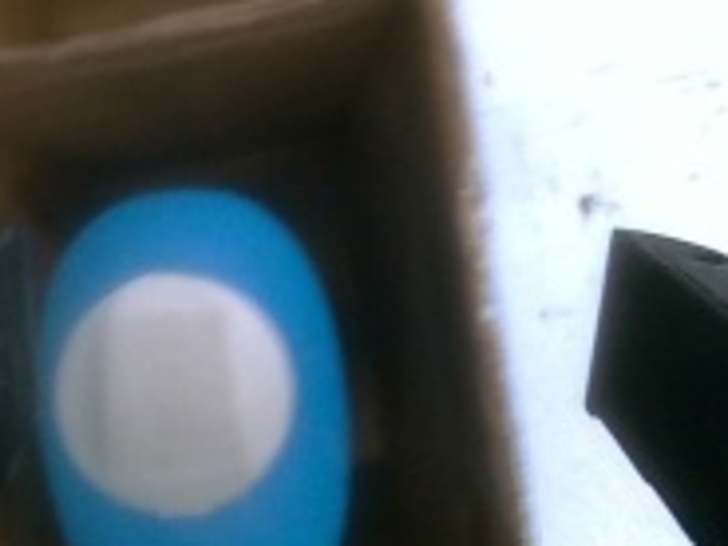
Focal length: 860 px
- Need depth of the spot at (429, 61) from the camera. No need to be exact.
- approximately 15 cm
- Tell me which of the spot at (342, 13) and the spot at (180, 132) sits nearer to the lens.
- the spot at (342, 13)
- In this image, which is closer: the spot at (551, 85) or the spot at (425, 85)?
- the spot at (425, 85)
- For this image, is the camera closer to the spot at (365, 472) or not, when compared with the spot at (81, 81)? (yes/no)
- no
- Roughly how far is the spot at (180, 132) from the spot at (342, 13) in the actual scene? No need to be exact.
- approximately 9 cm
